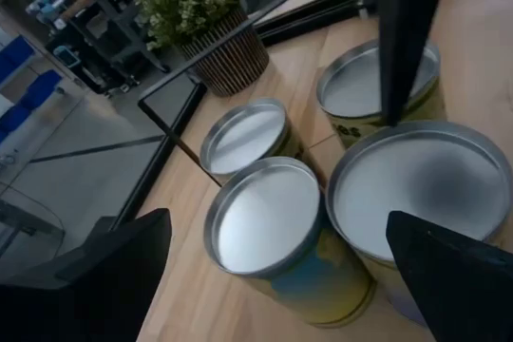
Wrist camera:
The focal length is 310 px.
How far from the tips of my gripper is the cans at 418,185? (in cm)
=> 5.4 cm
